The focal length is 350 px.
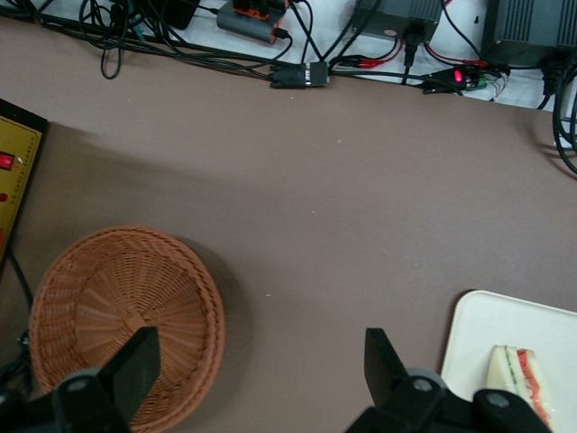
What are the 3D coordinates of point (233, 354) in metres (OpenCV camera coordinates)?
(-0.086, 0.198, 0.520)

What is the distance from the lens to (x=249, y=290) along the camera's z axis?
52.6 centimetres

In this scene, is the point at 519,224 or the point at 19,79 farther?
the point at 19,79

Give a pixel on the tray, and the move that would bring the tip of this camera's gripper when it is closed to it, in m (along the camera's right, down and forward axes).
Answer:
[486,328], offset (0.283, 0.097, 0.318)

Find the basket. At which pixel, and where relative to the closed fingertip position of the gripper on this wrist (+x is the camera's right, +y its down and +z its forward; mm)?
(116, 311), offset (-255, 86, 370)

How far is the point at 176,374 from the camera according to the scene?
51.4 cm

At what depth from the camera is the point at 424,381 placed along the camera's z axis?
0.104 metres

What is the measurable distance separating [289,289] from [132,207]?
285 mm

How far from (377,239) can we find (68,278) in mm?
465

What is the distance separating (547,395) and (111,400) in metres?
0.522

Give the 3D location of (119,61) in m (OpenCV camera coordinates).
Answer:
(-0.289, -0.269, 0.585)

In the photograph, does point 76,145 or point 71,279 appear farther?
point 76,145

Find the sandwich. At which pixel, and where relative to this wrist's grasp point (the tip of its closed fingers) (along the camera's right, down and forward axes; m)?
(522, 384), offset (0.304, 0.154, 0.275)

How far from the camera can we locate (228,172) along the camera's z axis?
1.790 feet

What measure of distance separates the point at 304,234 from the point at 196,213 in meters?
0.172

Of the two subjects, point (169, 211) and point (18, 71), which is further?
point (18, 71)

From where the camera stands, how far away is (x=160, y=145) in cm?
56.3

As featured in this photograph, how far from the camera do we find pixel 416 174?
0.512 meters

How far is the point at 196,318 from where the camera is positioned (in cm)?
51.5

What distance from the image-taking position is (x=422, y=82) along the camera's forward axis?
0.523m
